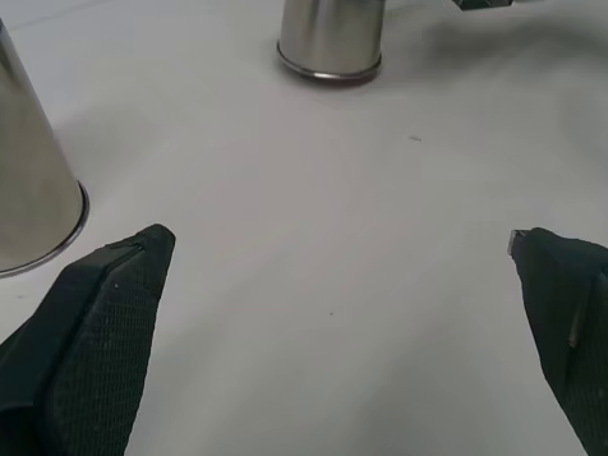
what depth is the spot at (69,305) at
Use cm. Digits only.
6.8
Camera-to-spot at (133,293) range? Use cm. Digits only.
8.2
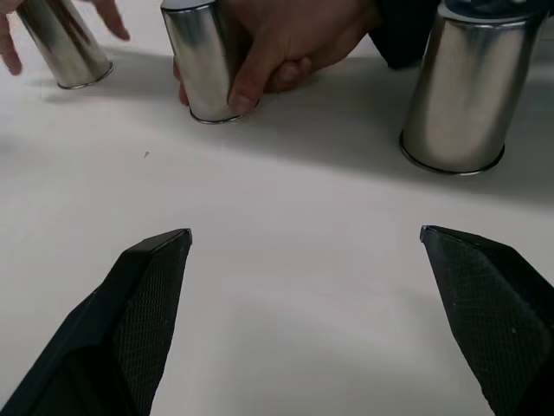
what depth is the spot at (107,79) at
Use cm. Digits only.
35.2
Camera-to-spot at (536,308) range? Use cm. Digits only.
6.0
